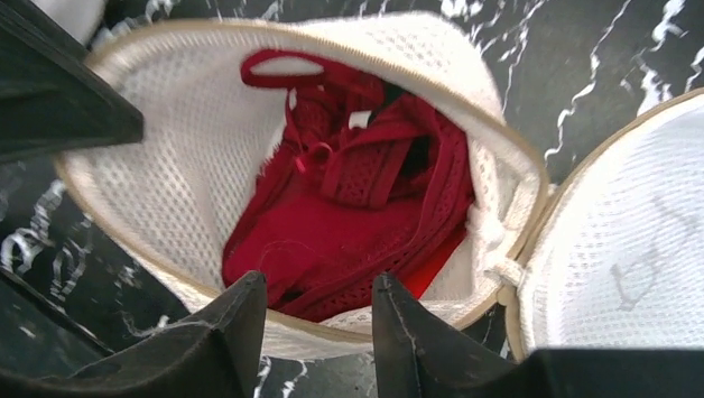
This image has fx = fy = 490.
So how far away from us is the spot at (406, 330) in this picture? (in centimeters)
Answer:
The depth of the spot at (406, 330) is 9 centimeters.
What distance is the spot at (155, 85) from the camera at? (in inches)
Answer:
From the viewpoint of this photo, the spot at (155, 85) is 8 inches away.
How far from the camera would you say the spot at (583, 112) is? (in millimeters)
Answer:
The depth of the spot at (583, 112) is 288 millimeters.
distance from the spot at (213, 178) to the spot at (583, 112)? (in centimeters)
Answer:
Between the spot at (213, 178) and the spot at (583, 112), the distance is 21 centimeters.
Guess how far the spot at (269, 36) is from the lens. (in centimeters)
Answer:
From the lens, the spot at (269, 36) is about 18 centimeters away.
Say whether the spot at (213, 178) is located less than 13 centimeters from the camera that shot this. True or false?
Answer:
False
